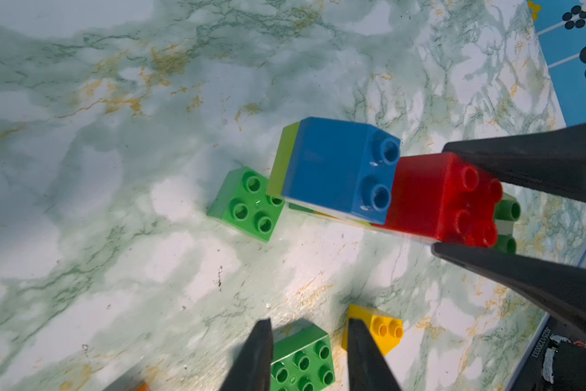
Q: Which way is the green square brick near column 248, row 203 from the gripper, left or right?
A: Left.
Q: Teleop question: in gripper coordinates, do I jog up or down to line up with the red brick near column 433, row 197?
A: Up.
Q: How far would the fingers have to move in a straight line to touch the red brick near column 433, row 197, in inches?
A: 2.6 in.
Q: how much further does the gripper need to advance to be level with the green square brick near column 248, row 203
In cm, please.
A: 8.3 cm.
